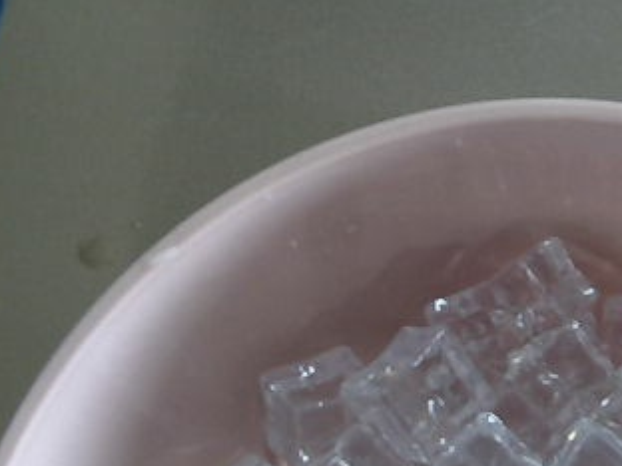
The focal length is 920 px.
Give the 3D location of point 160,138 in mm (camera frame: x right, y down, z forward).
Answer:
(-41, -26, 266)

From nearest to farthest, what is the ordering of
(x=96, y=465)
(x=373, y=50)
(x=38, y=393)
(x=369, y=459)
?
(x=38, y=393), (x=96, y=465), (x=369, y=459), (x=373, y=50)

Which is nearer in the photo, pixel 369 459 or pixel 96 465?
pixel 96 465

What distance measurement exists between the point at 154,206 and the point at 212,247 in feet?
0.337

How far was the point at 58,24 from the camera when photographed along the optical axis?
0.894 feet

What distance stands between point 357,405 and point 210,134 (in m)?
0.095

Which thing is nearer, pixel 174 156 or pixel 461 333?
pixel 461 333

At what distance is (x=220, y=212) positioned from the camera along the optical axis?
16.0 centimetres

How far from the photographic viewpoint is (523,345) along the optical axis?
20.8 cm

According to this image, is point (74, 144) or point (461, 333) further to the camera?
point (74, 144)

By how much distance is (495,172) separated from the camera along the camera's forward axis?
174 mm

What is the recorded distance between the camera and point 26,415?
15.8 cm

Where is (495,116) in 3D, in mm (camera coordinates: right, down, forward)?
(32, -20, 157)

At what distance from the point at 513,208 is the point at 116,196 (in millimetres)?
121

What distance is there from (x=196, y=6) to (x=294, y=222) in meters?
0.120

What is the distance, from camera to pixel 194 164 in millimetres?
264

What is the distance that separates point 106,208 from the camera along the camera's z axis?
0.264 meters

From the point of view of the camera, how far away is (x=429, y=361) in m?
0.210

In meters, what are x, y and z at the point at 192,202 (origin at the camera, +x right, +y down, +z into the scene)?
(-0.032, -0.008, 0.263)

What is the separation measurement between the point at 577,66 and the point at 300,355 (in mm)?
117

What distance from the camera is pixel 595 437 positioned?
0.198m

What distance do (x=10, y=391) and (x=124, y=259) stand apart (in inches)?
1.82

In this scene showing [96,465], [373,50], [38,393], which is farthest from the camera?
[373,50]
